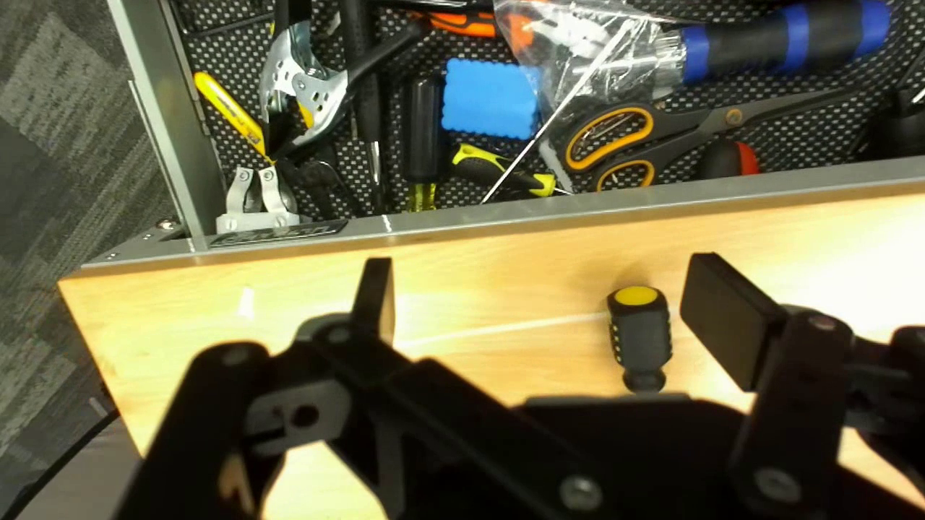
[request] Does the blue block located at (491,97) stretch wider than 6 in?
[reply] No
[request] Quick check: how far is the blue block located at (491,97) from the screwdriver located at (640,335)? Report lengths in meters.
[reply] Close to 0.190 m.
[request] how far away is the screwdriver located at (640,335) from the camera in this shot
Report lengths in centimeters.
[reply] About 28.5 cm.
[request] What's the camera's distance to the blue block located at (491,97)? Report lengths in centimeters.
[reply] It's roughly 36.7 cm from the lens.
